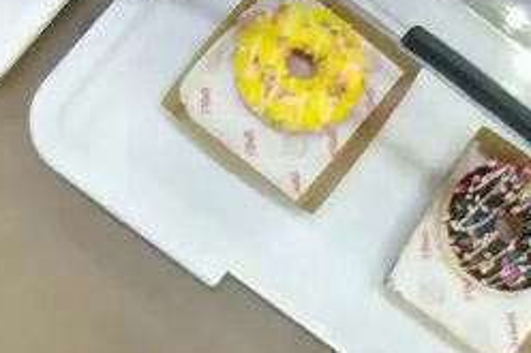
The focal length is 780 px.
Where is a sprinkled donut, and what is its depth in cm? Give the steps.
Position in the image: (502, 212)
Opposite edges: (503, 161), (503, 292)
Size in the image = 292 − 161 = 131 px
Actual size ≈ 9.4 cm
Distance = focal length × actual size ÷ size in the image = 780 × 9.4 ÷ 131 = 56.0 cm
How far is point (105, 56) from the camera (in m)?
0.534
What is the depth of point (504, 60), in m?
0.389
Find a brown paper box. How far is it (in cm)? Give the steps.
Position in the image: (330, 174)
Opposite edges: (216, 28), (365, 146)
Size in the image = √((365 − 216)² + (146 − 28)²) = 190 px
Actual size ≈ 13.6 cm
Distance = focal length × actual size ÷ size in the image = 780 × 13.6 ÷ 190 = 55.8 cm
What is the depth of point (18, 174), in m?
0.529
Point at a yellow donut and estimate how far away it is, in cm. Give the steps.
Position in the image: (302, 58)
Opposite edges: (236, 68), (367, 68)
Size in the image = 367 − 236 = 131 px
Actual size ≈ 9.2 cm
Distance = focal length × actual size ÷ size in the image = 780 × 9.2 ÷ 131 = 54.8 cm
